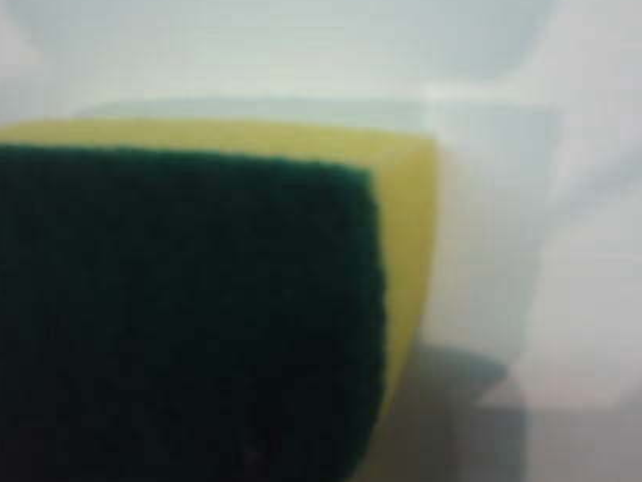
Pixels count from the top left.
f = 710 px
how far away is the spot at x=263, y=468 from the camera in this shot
A) 9.3 cm
B) 6.5 cm

A)

Depth to the spot at x=36, y=287, please.
A) 9.3 cm
B) 14.4 cm

A)

So how far away from us is the spot at x=143, y=55 in this picture?
A) 101.7 cm
B) 12.0 cm
C) 24.4 cm
D) 49.8 cm

B)

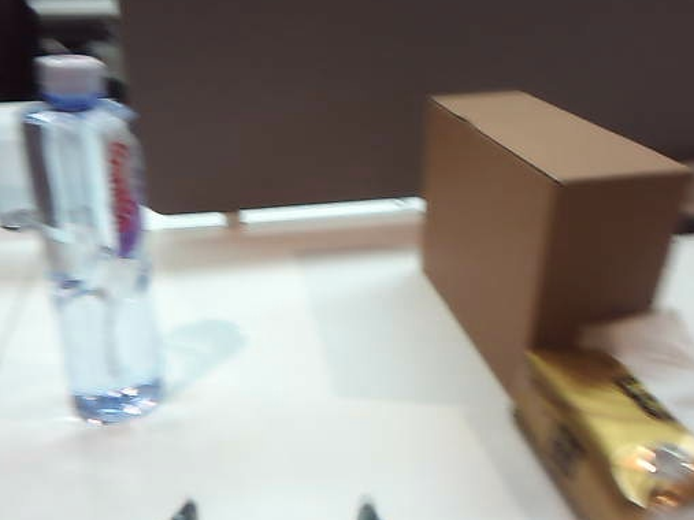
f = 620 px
how far away is the bottle near x=97, y=244 from the camera in this shot
A) 36.6 cm
B) 53.7 cm

A)

Depth to the spot at x=92, y=344, please.
A) 20.9 cm
B) 39.4 cm

B)

So how far away from us is the spot at x=33, y=242 in this picture?
A) 239.9 cm
B) 68.3 cm
C) 128.0 cm

B)

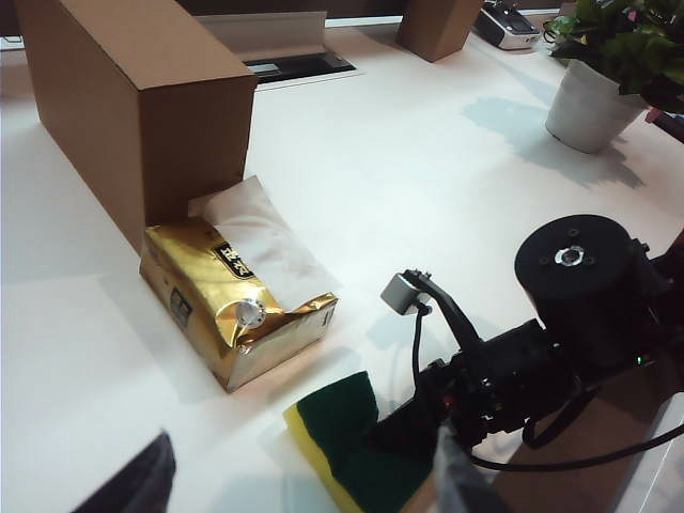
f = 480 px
how far away is the upright brown cardboard box near x=133, y=100 from the camera in this shot
A) 59.6 cm
B) 31.9 cm
C) 111.4 cm

B)

Depth to the gold tissue pack near x=231, y=305, please.
A) 23.4 cm
B) 35.3 cm

B)

So how far away from us is the spot at x=31, y=472 in this picture?
A) 29.7 cm
B) 14.4 cm

A)

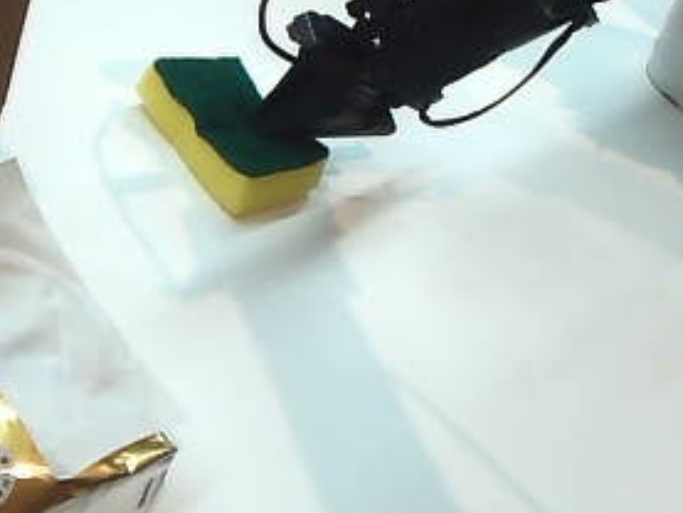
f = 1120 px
how far away is the spot at x=639, y=334 from the camera in this shot
A) 69.5 cm
B) 511.1 cm
C) 135.2 cm
D) 262.8 cm

A)

Depth to the spot at x=422, y=255, please.
A) 65.9 cm
B) 36.5 cm

A)

So how far away from us is the sponge near x=230, y=131 in this picture?
A) 61.4 cm
B) 92.4 cm
C) 139.2 cm

A)

